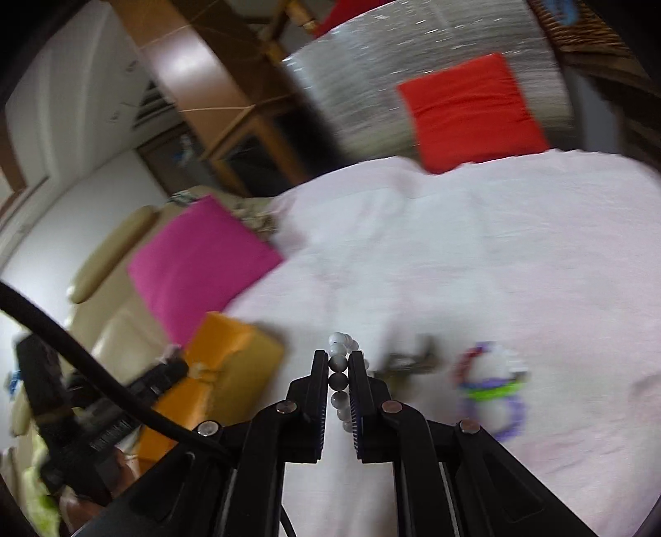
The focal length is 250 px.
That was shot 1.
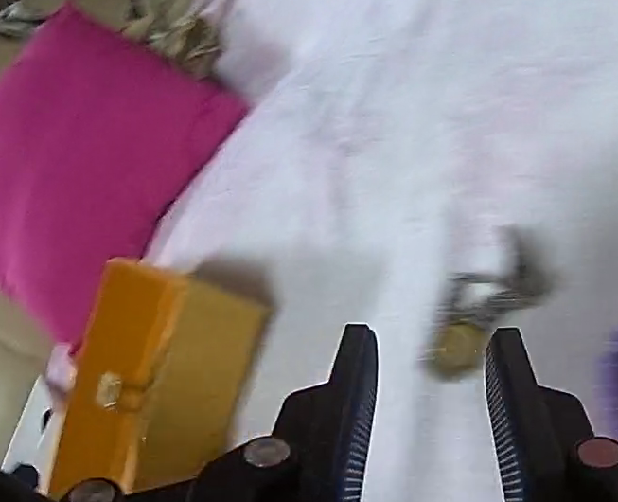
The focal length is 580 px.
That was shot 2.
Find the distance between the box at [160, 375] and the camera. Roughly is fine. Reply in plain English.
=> Around 347 millimeters.
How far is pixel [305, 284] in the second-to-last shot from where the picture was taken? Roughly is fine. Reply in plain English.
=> It's roughly 458 millimeters from the lens.
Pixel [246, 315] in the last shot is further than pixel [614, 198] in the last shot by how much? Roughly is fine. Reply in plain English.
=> Estimated 149 millimeters.
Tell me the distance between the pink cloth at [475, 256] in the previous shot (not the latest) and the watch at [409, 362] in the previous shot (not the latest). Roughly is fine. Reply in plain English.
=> Close to 159 millimeters.
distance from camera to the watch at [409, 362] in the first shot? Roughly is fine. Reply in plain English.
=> Approximately 240 millimeters.
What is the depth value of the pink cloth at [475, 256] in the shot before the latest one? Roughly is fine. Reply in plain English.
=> Approximately 283 millimeters.
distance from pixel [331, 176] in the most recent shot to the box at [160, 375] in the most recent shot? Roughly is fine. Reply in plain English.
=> Straight line: 188 millimeters.
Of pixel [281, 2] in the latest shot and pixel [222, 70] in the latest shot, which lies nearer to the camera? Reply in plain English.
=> Going with pixel [281, 2] in the latest shot.
